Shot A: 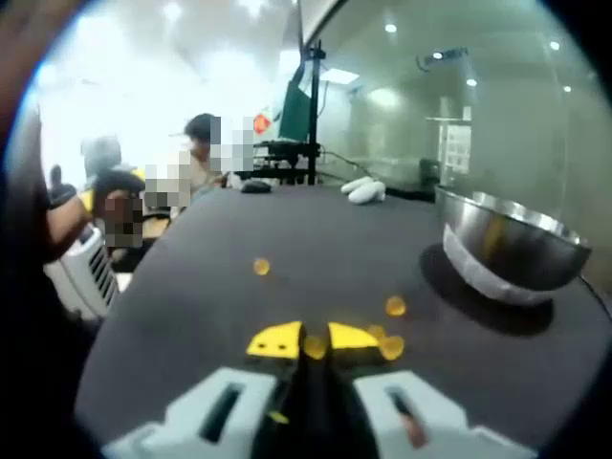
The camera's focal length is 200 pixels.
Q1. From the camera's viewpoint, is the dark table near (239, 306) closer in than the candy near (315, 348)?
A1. No

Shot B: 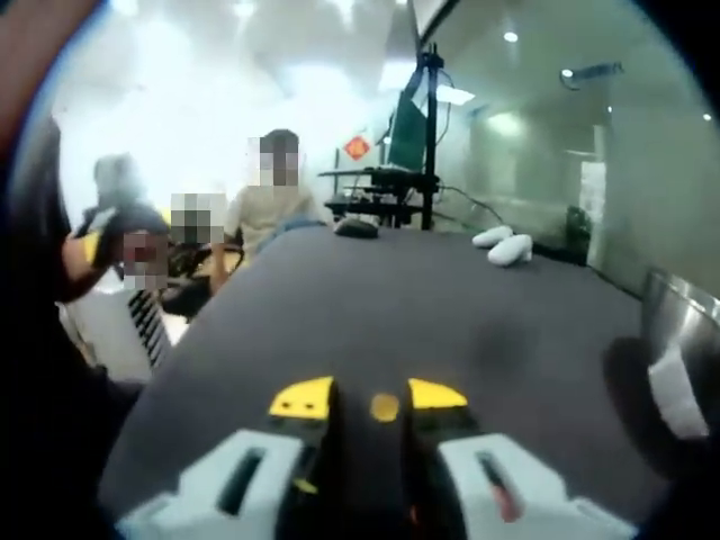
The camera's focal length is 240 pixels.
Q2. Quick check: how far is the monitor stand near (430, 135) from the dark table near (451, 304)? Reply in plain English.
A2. Straight-line distance, the monitor stand near (430, 135) to the dark table near (451, 304): 70.7 centimetres.

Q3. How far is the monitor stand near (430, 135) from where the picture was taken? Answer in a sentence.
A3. The monitor stand near (430, 135) has a depth from the camera of 70.5 centimetres.

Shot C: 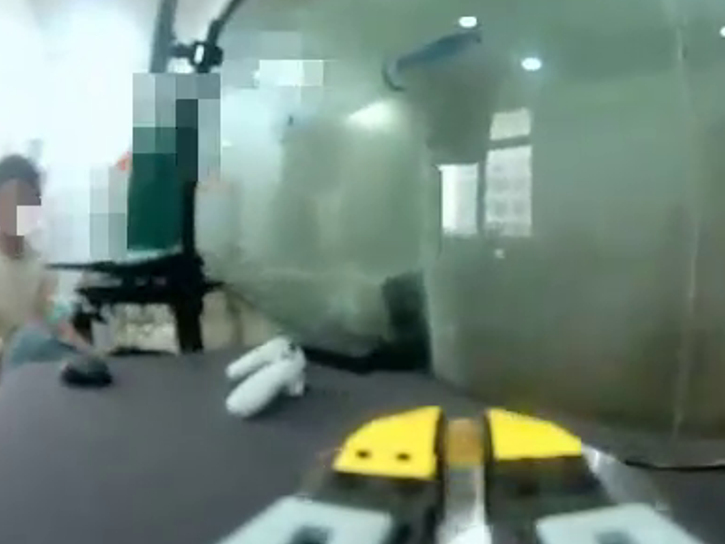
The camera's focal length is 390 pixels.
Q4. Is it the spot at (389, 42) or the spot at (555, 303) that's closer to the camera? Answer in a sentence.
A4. Between the spot at (389, 42) and the spot at (555, 303), the one closer to the camera is the spot at (555, 303).

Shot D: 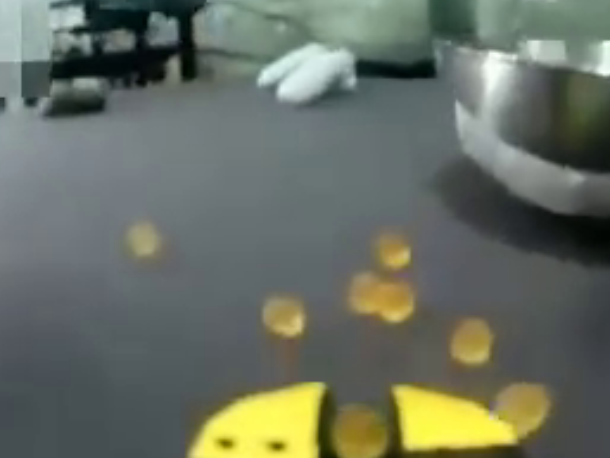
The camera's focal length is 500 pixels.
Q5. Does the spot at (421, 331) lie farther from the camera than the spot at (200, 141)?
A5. No

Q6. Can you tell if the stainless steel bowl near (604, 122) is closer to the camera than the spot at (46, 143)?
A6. Yes

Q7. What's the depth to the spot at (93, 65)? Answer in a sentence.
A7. Along the camera's viewing axis, the spot at (93, 65) is 164.4 centimetres out.

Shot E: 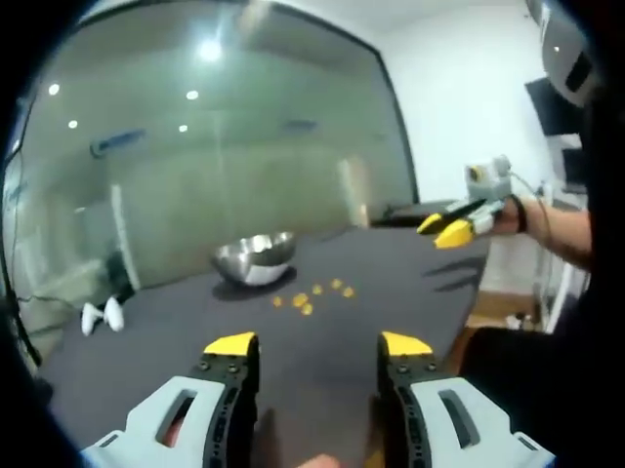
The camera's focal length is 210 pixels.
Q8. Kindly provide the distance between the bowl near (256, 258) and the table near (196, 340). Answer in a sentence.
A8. In the real scene, the bowl near (256, 258) and the table near (196, 340) are separated by 17.8 centimetres, point to point.

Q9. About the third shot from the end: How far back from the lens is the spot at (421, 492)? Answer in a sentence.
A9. Looking through the camera, the spot at (421, 492) is about 6.9 centimetres away.

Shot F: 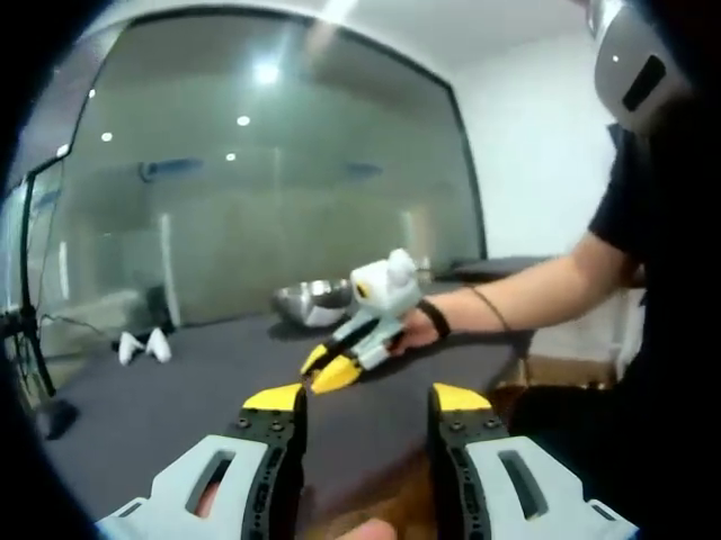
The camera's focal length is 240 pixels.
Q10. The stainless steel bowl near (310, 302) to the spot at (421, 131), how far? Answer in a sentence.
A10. As the crow flies, the stainless steel bowl near (310, 302) to the spot at (421, 131) is 129.2 centimetres.

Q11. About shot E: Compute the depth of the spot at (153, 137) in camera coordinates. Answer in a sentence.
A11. The z-distance from the camera to the spot at (153, 137) is 49.2 centimetres.

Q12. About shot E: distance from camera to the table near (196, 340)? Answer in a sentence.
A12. From where the picture was taken, the table near (196, 340) is about 23.8 centimetres away.

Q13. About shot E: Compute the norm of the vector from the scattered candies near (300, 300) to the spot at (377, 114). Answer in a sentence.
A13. The scattered candies near (300, 300) and the spot at (377, 114) are 137.1 centimetres apart.

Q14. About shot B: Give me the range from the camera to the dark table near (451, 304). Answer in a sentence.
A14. The distance between the camera and the dark table near (451, 304) comes out to 23.1 centimetres.

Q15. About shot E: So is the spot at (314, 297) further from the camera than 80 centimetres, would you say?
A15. No

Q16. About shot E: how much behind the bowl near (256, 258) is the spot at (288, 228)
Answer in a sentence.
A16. The depth offset of the spot at (288, 228) relative to the bowl near (256, 258) is 52.1 centimetres.

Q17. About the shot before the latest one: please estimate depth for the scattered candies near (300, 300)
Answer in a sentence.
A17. The estimated depth of the scattered candies near (300, 300) from the camera is 33.5 centimetres.

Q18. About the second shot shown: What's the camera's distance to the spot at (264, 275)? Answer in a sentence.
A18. The depth of the spot at (264, 275) is 28.6 centimetres.

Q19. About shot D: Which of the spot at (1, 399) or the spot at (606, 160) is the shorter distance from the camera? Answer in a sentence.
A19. Comparing how far the spot at (1, 399) and the spot at (606, 160) are from the camera, the nearer is the spot at (1, 399).

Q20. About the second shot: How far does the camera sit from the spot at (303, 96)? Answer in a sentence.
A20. In camera coordinates, the spot at (303, 96) has a depth of 279.6 centimetres.

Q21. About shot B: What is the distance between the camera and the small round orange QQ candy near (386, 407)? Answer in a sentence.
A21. In camera coordinates, the small round orange QQ candy near (386, 407) has a depth of 11.3 centimetres.

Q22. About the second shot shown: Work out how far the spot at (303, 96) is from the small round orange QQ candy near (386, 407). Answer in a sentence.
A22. The estimated distance from the small round orange QQ candy near (386, 407) to the spot at (303, 96) is 401.2 centimetres.

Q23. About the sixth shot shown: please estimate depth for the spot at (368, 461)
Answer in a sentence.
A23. The image puts the spot at (368, 461) at a depth of 14.6 centimetres.

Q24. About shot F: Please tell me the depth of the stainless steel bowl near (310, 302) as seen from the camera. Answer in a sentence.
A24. The camera is separated from the stainless steel bowl near (310, 302) by 44.2 centimetres.

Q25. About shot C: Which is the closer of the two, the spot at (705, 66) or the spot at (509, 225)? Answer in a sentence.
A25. Between the spot at (509, 225) and the spot at (705, 66), the nearer to the camera turns out to be the spot at (705, 66).

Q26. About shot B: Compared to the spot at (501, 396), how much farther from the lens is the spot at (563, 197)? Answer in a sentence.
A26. Relative to the camera, the spot at (563, 197) is deeper than the spot at (501, 396) by 36.3 centimetres.

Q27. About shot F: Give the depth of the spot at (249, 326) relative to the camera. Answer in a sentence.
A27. The spot at (249, 326) appears at a camera distance of 57.1 centimetres.

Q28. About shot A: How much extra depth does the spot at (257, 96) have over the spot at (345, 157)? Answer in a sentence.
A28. The distance from the camera to the spot at (257, 96) exceeds that to the spot at (345, 157) by 150.9 centimetres.

